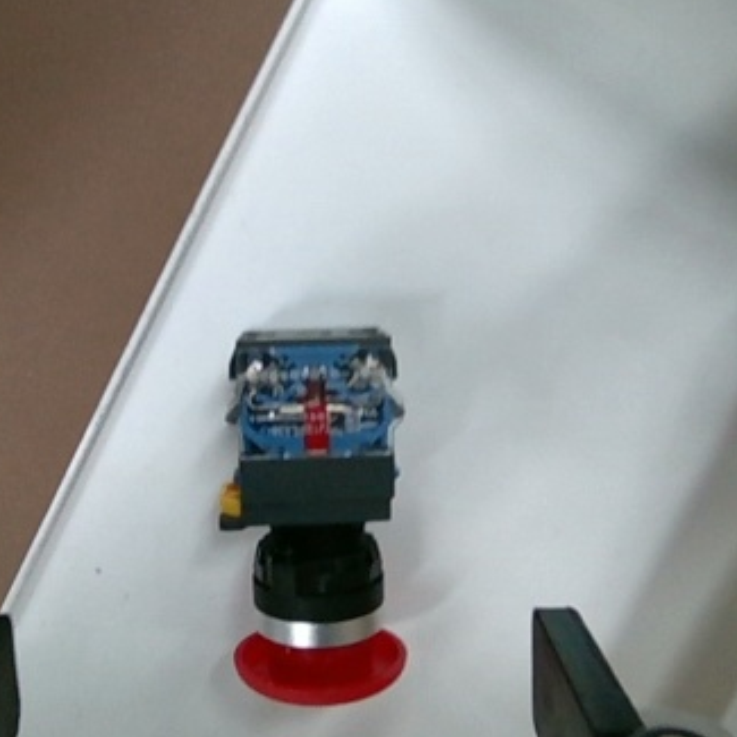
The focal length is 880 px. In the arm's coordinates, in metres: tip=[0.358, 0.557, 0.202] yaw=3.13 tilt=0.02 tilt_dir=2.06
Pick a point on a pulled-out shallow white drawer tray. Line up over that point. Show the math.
Pulled-out shallow white drawer tray: pixel (556, 214)
Where the gripper would land: (286, 517)
Gap right in the image ≈ 0.073 m
Gap up in the image ≈ 0.074 m
Image right, in the arm's axes = (cos(yaw), sin(yaw)) = (cos(3.13), sin(3.13)) = (-1.000, 0.012)
Image up, in the arm's axes = (-sin(yaw), cos(yaw)) = (-0.012, -1.000)
Move = gap right × image right + gap up × image up = 0.073 × (-1.000, 0.012) + 0.074 × (-0.012, -1.000) = (-0.074, -0.073) m
New position = tip + move = (0.358, 0.557) + (-0.074, -0.073) = (0.284, 0.484) m
Length of the move = √((-0.074)² + (-0.073)²) = 0.104 m
Lined up already (within 0.02 m)? 0.104 ≥ 0.02, so no
